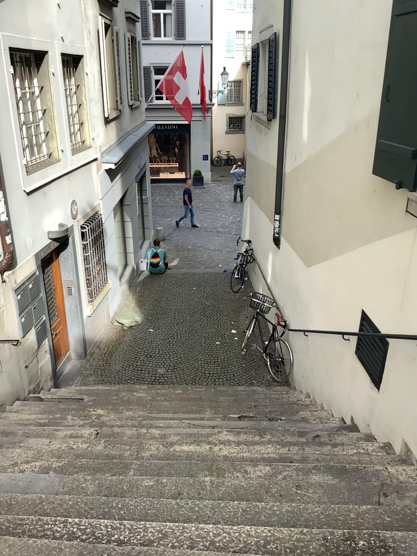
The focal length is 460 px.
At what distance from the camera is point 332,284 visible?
470 cm

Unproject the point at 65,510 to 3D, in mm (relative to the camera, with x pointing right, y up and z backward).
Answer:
(-686, -1148, -2223)

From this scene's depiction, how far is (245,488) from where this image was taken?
2480 mm

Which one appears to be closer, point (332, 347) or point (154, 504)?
point (154, 504)

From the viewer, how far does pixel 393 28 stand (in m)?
3.09

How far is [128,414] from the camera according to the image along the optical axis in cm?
457

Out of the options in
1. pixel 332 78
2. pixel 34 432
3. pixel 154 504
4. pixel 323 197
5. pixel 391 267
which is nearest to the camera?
pixel 154 504

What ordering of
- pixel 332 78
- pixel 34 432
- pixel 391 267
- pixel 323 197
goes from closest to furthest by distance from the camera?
pixel 391 267, pixel 34 432, pixel 332 78, pixel 323 197

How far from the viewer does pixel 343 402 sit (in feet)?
14.8

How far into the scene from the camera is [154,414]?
15.1ft

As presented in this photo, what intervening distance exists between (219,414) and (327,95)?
127 inches

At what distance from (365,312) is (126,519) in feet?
8.74

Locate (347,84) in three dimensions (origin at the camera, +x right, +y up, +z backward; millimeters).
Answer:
(1219, 1631, -4023)

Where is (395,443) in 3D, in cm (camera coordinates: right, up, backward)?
(137, -125, -338)

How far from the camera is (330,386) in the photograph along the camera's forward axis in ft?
15.8

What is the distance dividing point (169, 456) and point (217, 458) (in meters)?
0.33

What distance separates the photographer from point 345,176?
428 cm

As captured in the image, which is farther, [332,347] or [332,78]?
[332,347]

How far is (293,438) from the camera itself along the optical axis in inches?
144

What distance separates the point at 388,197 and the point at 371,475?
2.00 metres

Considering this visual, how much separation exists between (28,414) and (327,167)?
3.83 m

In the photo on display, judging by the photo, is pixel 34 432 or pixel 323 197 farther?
pixel 323 197

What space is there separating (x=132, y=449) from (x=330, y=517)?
63.5 inches
